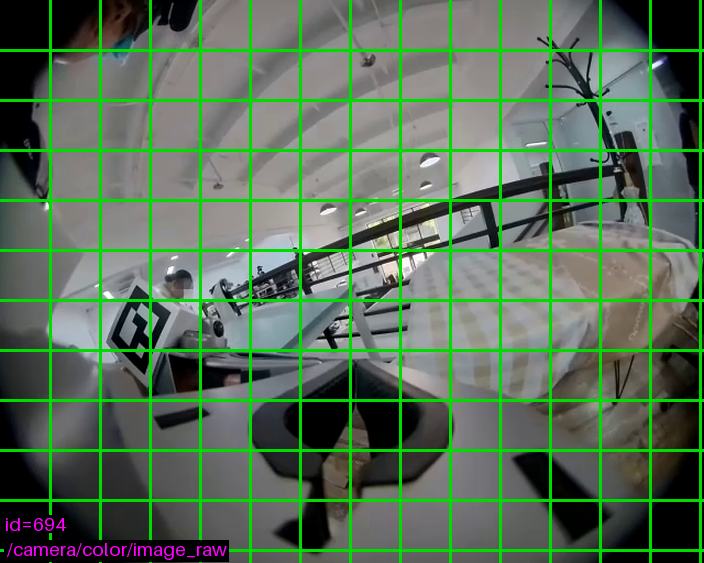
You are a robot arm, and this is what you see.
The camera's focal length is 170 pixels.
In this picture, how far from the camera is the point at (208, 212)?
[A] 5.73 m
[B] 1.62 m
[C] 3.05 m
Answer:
C
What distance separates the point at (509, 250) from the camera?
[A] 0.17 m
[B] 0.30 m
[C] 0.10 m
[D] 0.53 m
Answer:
D
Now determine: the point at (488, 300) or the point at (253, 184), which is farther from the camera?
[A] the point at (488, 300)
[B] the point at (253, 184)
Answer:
B
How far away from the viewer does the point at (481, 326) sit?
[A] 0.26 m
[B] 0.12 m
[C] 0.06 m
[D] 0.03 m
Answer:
A
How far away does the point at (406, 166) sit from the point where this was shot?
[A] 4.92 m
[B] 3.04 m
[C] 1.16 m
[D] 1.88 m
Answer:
A
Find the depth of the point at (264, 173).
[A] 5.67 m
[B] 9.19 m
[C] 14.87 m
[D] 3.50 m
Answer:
D
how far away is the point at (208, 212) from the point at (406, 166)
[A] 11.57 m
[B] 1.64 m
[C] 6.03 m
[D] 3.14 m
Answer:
C
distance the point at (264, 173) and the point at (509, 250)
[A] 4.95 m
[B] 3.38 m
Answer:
A
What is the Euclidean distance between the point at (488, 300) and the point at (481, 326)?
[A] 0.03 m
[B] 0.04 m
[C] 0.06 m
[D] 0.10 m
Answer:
D
